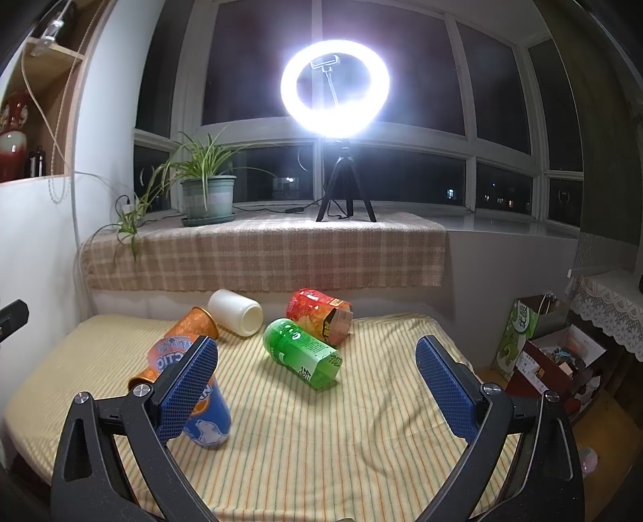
Question: Farther one, the surface at <293, 397> or the surface at <285, 80>?
Answer: The surface at <285, 80>.

Question: Which one is less deep in the scene, the surface at <426, 184> or the surface at <502, 337>?
Answer: The surface at <502, 337>.

Question: Does the surface at <320, 285> appear closer to the camera than the surface at <246, 313> in this picture? (yes/no)
Answer: No.

Question: How far away does the surface at <389, 247> sit from the point where this was shot? No need to be exact.
Answer: 0.48 meters.

